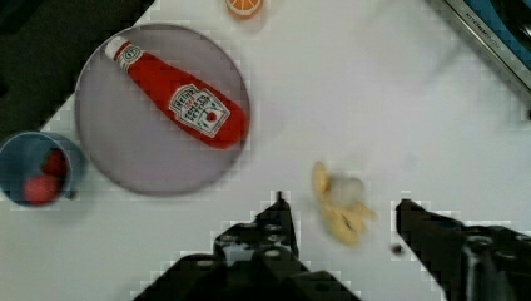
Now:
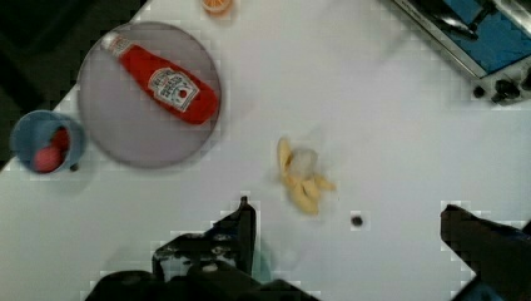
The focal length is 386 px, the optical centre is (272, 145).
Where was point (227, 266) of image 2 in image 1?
on the gripper
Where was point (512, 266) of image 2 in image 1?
on the gripper
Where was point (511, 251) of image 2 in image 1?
on the gripper
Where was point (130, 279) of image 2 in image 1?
on the gripper
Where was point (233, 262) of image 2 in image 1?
on the gripper
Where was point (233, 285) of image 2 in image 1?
on the gripper
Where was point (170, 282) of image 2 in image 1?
on the gripper
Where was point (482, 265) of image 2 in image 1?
on the gripper
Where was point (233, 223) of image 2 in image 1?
on the gripper
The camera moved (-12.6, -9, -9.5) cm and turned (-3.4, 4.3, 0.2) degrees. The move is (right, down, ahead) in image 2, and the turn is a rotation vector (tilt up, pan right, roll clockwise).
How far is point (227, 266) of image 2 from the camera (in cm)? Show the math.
In image 1: it moves with the camera, so can't triangulate
Depth by eye ≈ 10.2 cm
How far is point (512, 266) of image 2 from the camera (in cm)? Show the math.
In image 1: it moves with the camera, so can't triangulate
Depth by eye ≈ 12.5 cm
